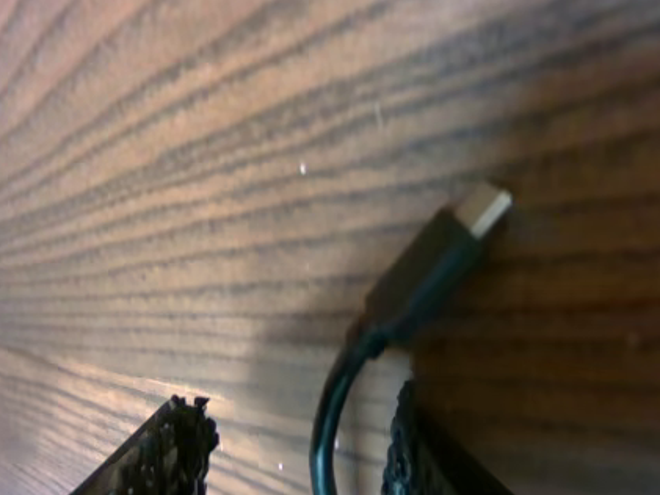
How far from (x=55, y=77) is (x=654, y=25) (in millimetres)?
134

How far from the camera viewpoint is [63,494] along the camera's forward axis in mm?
188

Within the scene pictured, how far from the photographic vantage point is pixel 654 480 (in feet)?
0.258

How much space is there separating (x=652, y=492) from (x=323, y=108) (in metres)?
0.081

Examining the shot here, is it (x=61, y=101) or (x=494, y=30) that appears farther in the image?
(x=61, y=101)

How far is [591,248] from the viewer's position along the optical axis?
0.249 feet

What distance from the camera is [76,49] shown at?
12.5 centimetres

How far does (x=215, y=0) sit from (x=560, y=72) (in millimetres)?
66

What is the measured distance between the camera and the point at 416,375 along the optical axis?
3.78 inches

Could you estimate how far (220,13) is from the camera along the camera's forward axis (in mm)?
100

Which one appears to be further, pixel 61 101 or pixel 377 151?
pixel 61 101

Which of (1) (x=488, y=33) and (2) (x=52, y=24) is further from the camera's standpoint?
(2) (x=52, y=24)

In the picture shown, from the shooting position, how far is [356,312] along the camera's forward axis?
0.100 metres

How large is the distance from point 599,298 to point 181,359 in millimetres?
98

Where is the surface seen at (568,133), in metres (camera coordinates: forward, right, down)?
(0.074, 0.034, -0.016)

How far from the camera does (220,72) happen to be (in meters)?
0.103

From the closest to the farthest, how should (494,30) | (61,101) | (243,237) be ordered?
(494,30)
(243,237)
(61,101)

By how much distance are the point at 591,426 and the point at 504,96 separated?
0.053 meters

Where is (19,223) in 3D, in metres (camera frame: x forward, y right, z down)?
(0.159, -0.100, -0.008)

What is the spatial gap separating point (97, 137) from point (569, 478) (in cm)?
12.7

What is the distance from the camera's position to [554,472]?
0.086 m

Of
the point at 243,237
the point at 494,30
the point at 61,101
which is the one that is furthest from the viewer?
the point at 61,101

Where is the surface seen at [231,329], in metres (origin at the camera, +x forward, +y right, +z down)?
(0.119, -0.023, 0.019)
